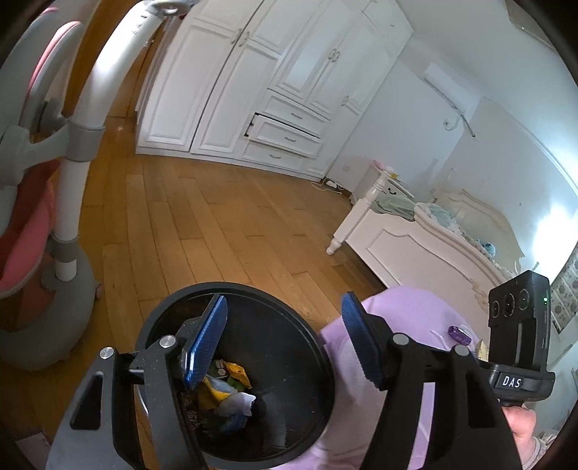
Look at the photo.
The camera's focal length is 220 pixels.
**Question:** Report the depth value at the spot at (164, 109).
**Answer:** 122.4 cm

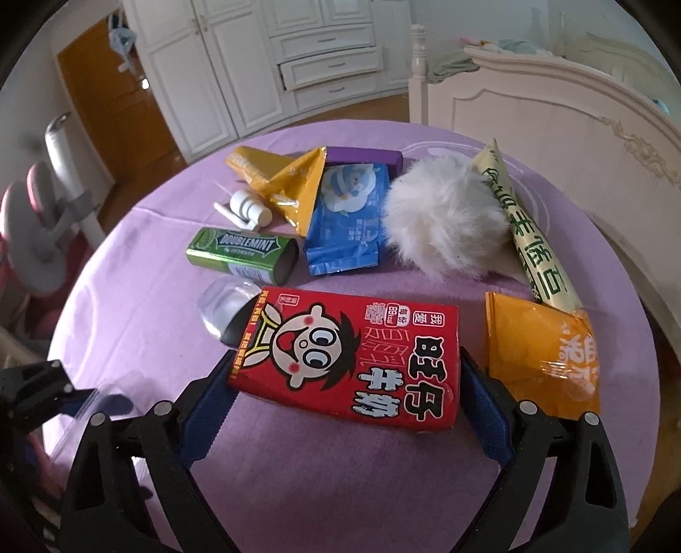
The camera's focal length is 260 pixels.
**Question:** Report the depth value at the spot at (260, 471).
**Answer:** 9.9 cm

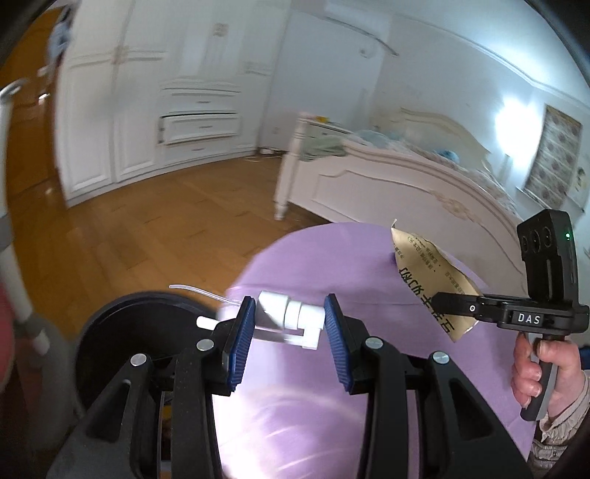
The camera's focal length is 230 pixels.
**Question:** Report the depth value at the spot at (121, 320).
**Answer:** 28.3 cm

